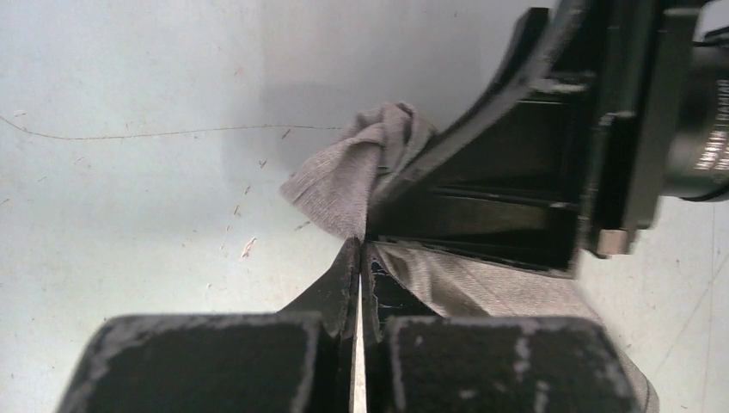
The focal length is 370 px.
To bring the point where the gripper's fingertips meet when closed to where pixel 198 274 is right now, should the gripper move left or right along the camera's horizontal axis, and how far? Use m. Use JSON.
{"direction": "left", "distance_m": 0.083}

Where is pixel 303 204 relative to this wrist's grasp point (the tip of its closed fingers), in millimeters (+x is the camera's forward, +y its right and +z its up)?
(7, -25, 19)

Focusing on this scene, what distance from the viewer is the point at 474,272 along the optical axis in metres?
0.207

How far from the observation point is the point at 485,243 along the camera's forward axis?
0.451 ft

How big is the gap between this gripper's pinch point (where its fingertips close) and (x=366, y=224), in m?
0.011

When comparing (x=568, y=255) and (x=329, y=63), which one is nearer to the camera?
(x=568, y=255)

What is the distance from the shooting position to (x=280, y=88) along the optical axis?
0.615 feet

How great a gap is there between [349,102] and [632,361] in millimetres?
263

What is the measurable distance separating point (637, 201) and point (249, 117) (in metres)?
0.167

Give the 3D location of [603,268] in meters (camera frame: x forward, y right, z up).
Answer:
(0.245, 0.159, -0.040)

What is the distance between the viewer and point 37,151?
0.165 meters

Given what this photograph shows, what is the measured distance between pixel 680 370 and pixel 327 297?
316mm

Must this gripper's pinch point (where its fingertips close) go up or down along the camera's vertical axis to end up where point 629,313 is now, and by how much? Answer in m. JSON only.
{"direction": "down", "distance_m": 0.056}

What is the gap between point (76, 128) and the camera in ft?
0.550

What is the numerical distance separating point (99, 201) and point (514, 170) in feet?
0.600

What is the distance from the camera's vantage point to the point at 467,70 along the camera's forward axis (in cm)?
21.1

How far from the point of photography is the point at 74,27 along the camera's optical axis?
6.48 inches

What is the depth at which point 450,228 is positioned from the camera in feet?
0.463

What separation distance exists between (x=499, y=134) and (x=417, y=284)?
0.097 metres

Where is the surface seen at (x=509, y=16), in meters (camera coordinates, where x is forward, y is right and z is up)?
(0.215, 0.084, 0.112)

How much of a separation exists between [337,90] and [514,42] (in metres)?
0.088

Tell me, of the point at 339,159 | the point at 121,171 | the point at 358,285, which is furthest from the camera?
the point at 121,171

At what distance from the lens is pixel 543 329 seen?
0.109 ft

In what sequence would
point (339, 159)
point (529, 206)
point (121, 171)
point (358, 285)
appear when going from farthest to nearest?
point (121, 171), point (339, 159), point (529, 206), point (358, 285)

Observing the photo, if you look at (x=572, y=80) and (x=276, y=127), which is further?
(x=276, y=127)

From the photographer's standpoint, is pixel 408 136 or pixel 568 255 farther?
pixel 408 136

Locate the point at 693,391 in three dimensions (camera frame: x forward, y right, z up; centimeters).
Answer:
(27.3, 24.3, -13.6)
